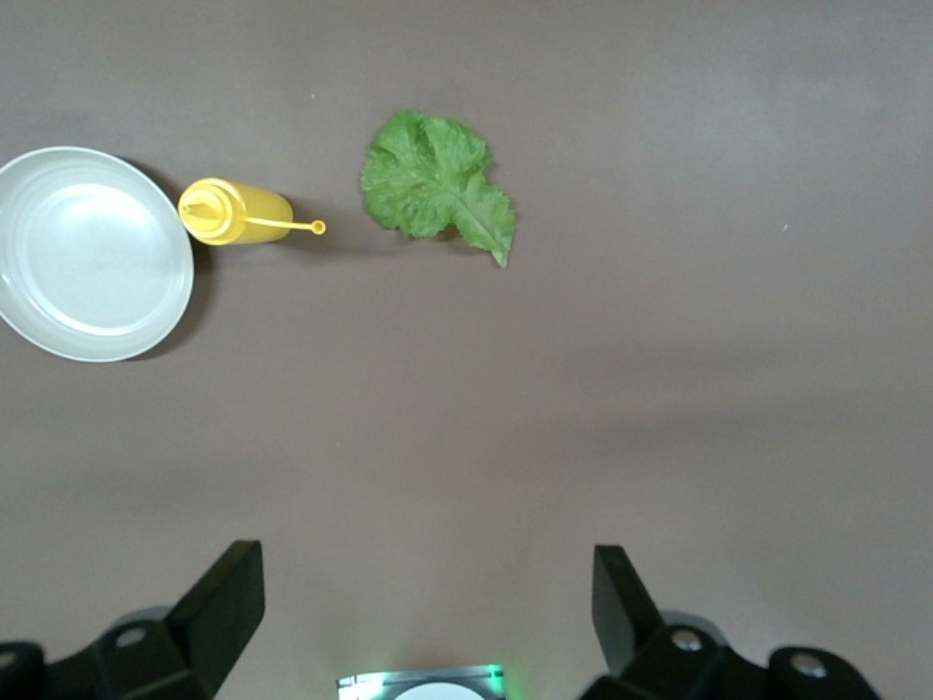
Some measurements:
[request] In this image, which way should the gripper move vertically to get closer to the yellow bottle? Answer up or down. Answer in JSON.
[reply] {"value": "up"}
[request] Imagine someone sliding the yellow bottle over to the lettuce. Right or left, in the image? Answer in JSON.
[reply] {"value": "right"}
[request] For the gripper to reach the lettuce, is the correct image-space direction down or up? Answer in JSON.
[reply] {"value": "up"}
[request] Would a 61 cm advance of the gripper leave its fingertips short of the spot where they're even with the lettuce? Answer in JSON.
[reply] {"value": false}
